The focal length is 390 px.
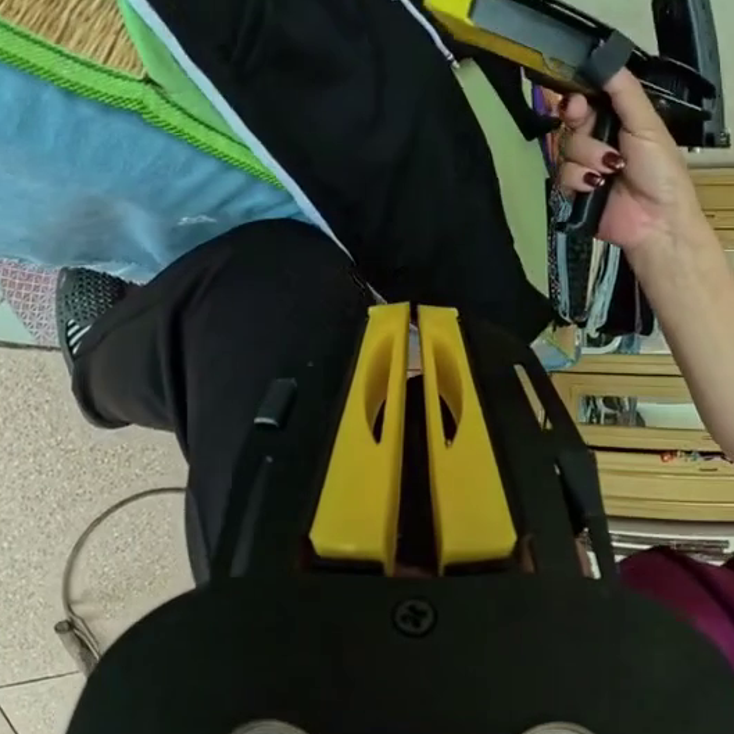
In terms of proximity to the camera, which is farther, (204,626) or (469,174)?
(469,174)

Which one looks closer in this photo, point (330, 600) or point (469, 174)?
point (330, 600)

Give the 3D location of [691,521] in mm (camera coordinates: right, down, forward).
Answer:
(1881, 994, 1723)

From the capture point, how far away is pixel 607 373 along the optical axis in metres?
2.024

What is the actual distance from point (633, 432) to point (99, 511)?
100.63 inches

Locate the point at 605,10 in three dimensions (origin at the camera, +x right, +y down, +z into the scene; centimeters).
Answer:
(82.3, -126.7, 83.6)

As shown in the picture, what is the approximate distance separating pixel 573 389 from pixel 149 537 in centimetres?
225.7

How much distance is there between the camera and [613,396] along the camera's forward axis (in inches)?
81.26

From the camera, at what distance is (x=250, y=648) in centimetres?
5.0

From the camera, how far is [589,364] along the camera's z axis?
6.734 ft

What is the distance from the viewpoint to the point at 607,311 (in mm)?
1139

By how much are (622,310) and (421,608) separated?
1.356 meters

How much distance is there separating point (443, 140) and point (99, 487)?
4.284 ft

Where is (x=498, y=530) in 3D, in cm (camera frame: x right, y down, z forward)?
(2.3, 3.0, 6.5)

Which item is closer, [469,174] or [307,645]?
[307,645]

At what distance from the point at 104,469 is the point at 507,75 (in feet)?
5.033

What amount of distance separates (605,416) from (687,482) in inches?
25.85

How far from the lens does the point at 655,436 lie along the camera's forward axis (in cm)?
187.0

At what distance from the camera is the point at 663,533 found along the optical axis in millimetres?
1732

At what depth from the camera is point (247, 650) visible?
0.049 meters

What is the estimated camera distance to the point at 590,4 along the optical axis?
83.5cm
